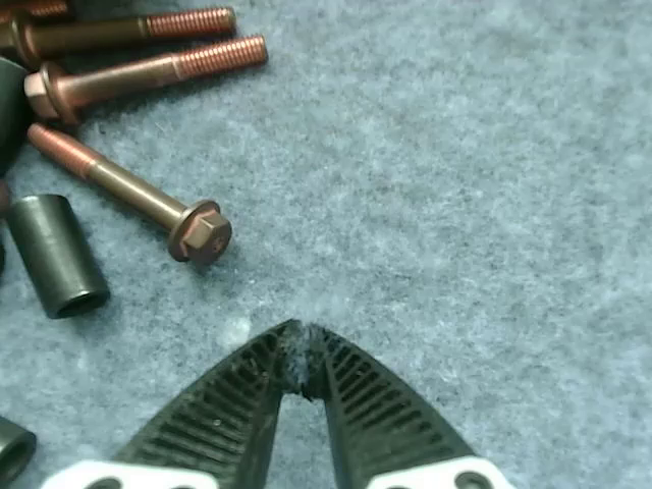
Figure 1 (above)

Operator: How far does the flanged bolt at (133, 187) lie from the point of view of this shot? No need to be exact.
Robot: around 14 centimeters
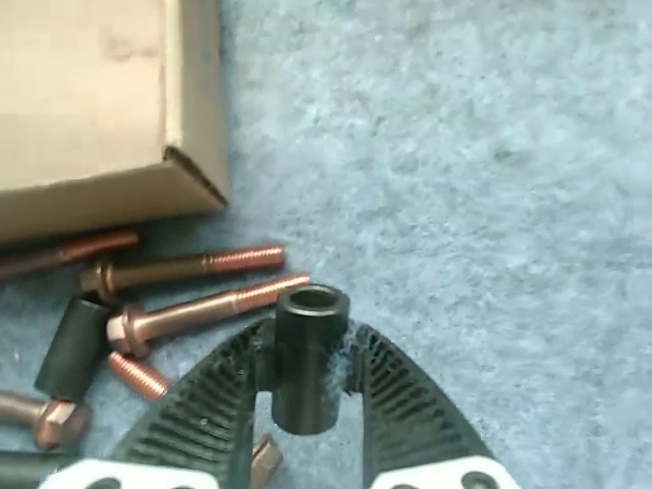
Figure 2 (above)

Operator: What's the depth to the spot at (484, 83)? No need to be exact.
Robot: around 19 centimeters
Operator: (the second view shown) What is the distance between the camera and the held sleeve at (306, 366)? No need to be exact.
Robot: around 11 centimeters
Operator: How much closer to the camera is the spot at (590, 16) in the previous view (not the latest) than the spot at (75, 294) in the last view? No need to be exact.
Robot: 3 centimeters
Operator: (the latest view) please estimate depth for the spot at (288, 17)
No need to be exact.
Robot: around 20 centimeters
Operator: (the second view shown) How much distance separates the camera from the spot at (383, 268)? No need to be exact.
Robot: around 18 centimeters
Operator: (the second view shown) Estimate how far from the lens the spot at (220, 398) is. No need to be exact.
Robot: around 9 centimeters
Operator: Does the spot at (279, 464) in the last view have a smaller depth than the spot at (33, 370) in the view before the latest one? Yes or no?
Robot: no
